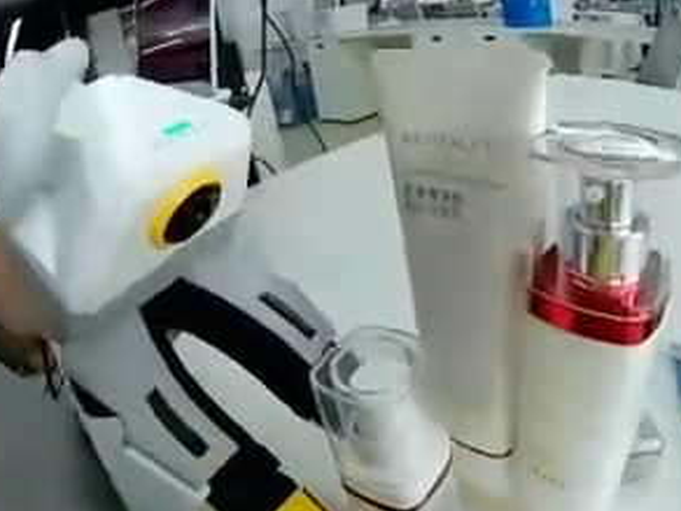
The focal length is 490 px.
Input: How far is it from pixel (x=213, y=29) over to pixel (x=586, y=190), in cm?
Output: 56.1
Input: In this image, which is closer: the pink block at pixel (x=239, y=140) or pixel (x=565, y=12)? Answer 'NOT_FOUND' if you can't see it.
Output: NOT_FOUND
Input: Pixel (x=381, y=150) closer than pixel (x=413, y=145)? Return a boolean.
Output: False
Input: Do you have the pump bottle in sight? Return a boolean.
Output: True
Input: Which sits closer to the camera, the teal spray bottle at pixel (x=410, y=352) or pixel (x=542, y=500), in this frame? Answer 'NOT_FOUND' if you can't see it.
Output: NOT_FOUND
